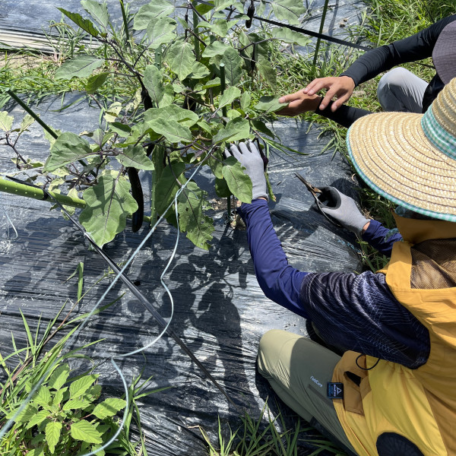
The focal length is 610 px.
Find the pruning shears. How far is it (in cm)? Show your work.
Position in the image: (321, 200)
Edges: (296, 172), (341, 227)
Span in pixels = √((341 - 296)² + (227 - 172)²) = 71 px
Actual span ≈ 21.2 cm
Distance from the camera = focal length × actual span / span in pixels = 610 × 21.2 / 71 = 182.1 cm
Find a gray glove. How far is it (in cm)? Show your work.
Position in the image: (251, 166)
Edges: (240, 143), (266, 198)
Span in pixels = √((266 - 240)² + (198 - 143)²) = 61 px
Actual span ≈ 15.2 cm
Distance from the camera = focal length × actual span / span in pixels = 610 × 15.2 / 61 = 152.0 cm
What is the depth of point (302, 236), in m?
1.829
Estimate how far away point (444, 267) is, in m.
1.149
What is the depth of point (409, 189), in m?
1.163
